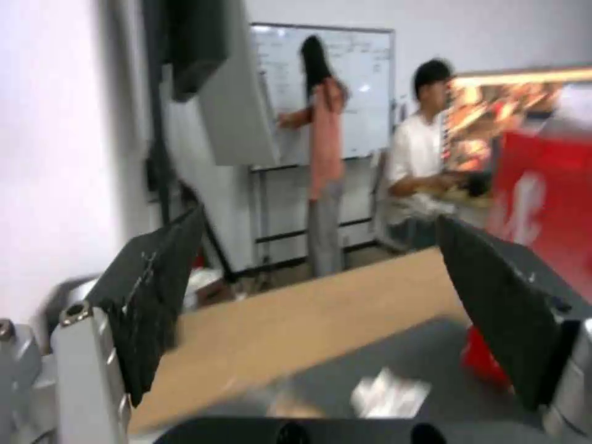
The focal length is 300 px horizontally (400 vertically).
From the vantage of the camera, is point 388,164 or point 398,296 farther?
point 388,164

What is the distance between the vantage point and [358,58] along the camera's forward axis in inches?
121.95

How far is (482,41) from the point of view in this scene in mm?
3550

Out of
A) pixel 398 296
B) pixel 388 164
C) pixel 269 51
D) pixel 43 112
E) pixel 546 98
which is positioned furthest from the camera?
pixel 269 51

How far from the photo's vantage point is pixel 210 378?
0.509 m

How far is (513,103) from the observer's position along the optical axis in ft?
4.383

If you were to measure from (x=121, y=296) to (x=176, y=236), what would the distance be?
0.094ft

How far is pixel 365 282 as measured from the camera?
2.496 ft

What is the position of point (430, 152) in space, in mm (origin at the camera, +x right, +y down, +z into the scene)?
(909, -353, 1999)

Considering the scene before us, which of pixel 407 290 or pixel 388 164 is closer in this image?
pixel 407 290

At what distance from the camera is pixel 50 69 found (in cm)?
54.4

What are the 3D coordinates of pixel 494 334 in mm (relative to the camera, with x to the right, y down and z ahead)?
(61, 26, 91)

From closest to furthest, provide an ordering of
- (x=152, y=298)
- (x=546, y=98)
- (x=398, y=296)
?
(x=152, y=298)
(x=398, y=296)
(x=546, y=98)

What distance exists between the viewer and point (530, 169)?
1.061 ft

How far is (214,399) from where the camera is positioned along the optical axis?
46.1cm

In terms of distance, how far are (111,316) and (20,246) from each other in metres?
0.675

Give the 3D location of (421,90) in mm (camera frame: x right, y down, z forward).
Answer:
(830, -649, 1956)

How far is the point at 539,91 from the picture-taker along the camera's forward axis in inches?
51.03

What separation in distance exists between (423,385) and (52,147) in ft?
2.354

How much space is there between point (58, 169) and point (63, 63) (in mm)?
148

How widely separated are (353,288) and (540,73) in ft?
4.046

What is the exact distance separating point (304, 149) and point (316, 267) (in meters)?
1.032

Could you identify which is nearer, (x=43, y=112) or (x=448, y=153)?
(x=43, y=112)
